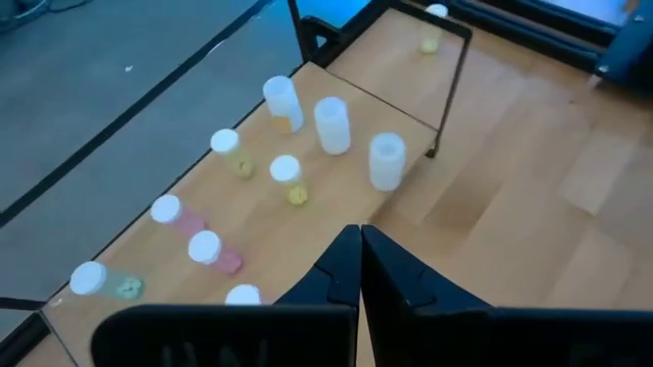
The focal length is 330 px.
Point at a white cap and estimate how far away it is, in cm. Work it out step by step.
Pixel: (89, 274)
Edges: (78, 267), (99, 289)
Size in the image = sqrt((99 - 78)^2 + (289 - 267)^2) = 30 px
True size ≈ 2.6 cm
Depth = focal length * true size / size in the image = 330 * 2.6 / 30 = 28.6 cm
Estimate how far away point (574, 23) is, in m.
0.445
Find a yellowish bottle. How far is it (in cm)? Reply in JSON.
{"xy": [228, 148], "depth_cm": 31.4}
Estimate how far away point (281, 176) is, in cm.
29.2
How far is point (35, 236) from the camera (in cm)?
140.5
